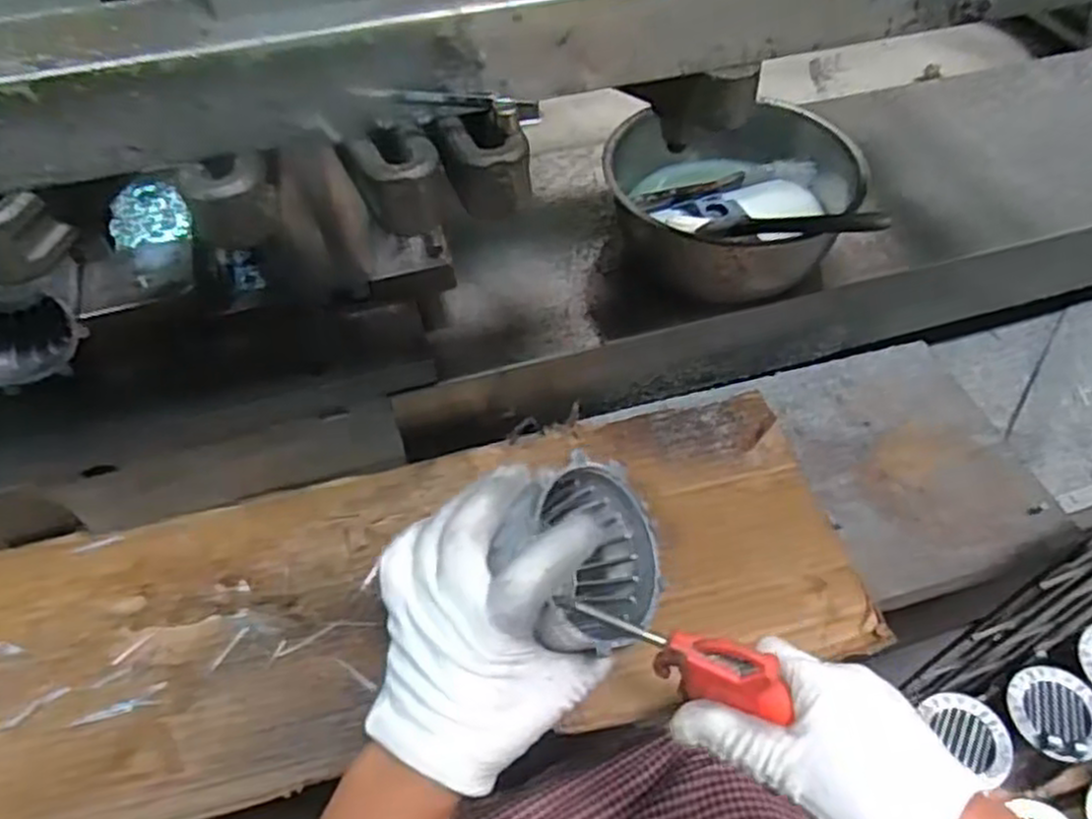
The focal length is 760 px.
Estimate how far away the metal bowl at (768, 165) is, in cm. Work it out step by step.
Endpoints: (605, 181), (869, 181)
True size ≈ 20.6 cm
Size in pixels = 869 - 605 = 264 px
Distance = focal length * true size / size in pixels = 760 * 20.6 / 264 = 59.3 cm
